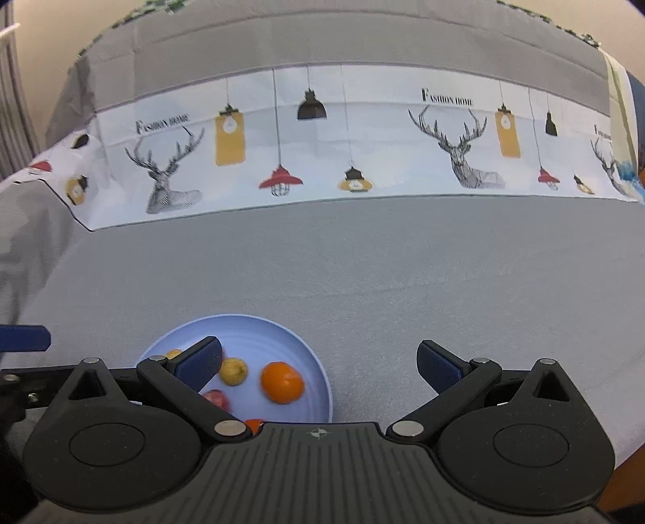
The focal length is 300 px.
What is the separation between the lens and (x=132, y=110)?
1.664ft

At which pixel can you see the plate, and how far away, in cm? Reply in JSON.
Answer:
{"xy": [279, 330], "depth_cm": 28.8}

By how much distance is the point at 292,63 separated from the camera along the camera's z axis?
1.652ft

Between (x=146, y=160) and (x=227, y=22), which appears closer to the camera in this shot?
(x=227, y=22)

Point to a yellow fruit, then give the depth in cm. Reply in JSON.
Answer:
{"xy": [233, 370], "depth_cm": 25.7}

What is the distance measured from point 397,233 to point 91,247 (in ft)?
1.771

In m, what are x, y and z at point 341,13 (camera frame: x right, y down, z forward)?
(0.048, -0.528, 0.459)

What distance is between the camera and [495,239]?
0.411m

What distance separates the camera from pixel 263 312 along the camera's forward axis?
0.339m

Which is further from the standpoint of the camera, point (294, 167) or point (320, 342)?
point (294, 167)

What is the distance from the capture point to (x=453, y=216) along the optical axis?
1.507ft

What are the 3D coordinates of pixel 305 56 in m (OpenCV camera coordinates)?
(-0.025, -0.427, 0.499)

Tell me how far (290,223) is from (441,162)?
0.340m

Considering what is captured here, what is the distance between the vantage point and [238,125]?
0.543 meters

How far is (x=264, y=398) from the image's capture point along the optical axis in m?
0.255

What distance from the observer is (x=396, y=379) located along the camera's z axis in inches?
10.53

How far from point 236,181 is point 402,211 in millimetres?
309

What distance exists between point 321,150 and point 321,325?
1.215 ft

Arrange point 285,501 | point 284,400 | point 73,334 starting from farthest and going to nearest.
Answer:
point 73,334
point 284,400
point 285,501
